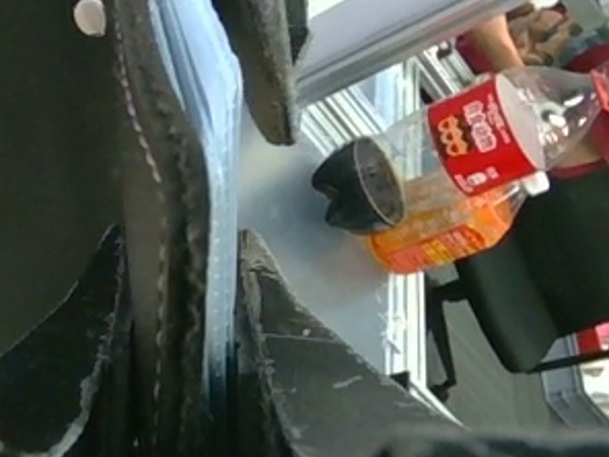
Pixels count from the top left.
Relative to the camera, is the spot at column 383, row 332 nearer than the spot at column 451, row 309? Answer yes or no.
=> yes
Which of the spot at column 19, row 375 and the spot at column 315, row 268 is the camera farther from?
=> My answer is the spot at column 315, row 268.
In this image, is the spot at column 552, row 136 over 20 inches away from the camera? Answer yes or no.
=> yes
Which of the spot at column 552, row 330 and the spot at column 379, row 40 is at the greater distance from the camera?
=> It would be the spot at column 552, row 330.
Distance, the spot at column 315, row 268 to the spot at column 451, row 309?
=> 92.8 inches or so.
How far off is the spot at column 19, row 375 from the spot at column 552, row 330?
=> It comes to 117.8 inches.
